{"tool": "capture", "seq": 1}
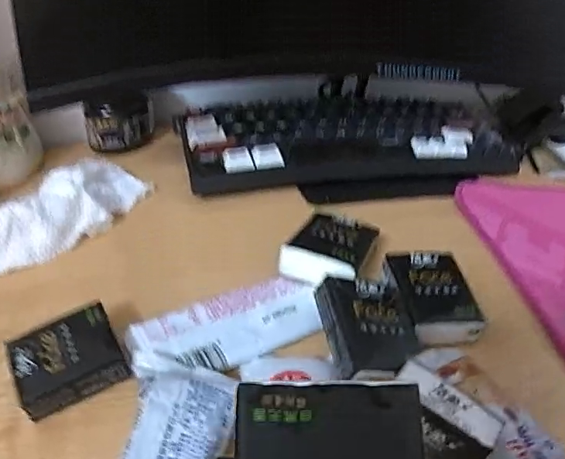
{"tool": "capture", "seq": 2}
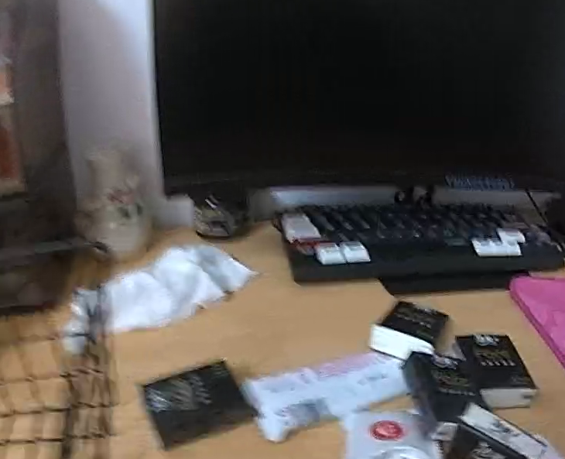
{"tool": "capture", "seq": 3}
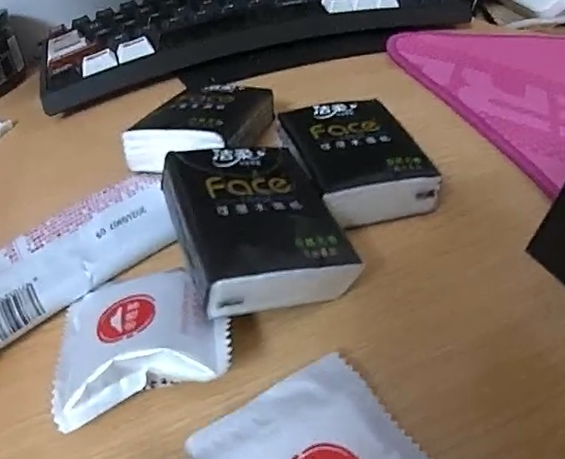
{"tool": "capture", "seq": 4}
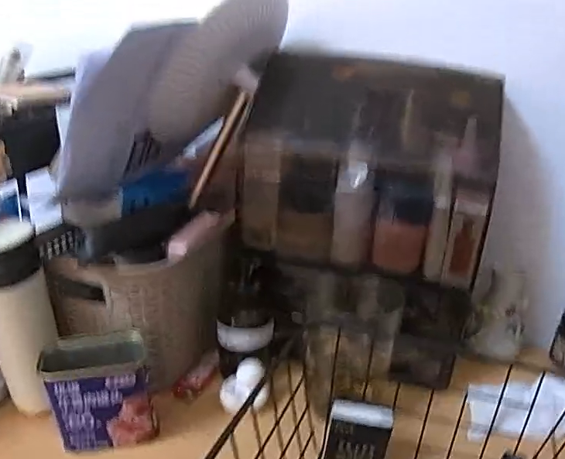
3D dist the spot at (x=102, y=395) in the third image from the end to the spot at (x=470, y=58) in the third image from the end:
388 millimeters
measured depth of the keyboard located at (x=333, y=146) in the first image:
401 millimeters
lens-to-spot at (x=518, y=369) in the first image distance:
254 millimeters
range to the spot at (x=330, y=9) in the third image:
309 millimeters
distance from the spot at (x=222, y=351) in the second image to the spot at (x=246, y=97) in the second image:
195 millimeters
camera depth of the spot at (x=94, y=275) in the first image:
306 millimeters
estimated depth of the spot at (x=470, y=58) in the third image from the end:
357 millimeters
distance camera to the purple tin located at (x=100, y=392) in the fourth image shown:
349 millimeters
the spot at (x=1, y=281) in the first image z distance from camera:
301 millimeters
